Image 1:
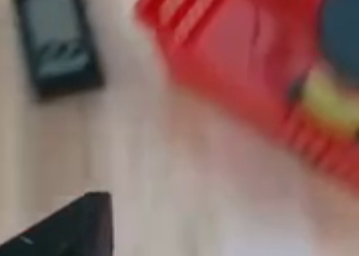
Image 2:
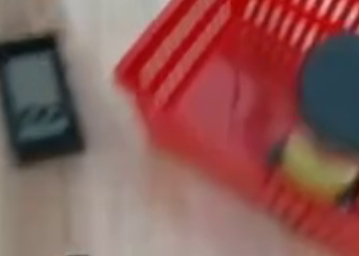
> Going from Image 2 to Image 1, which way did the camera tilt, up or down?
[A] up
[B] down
B
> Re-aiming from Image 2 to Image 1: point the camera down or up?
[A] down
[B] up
A
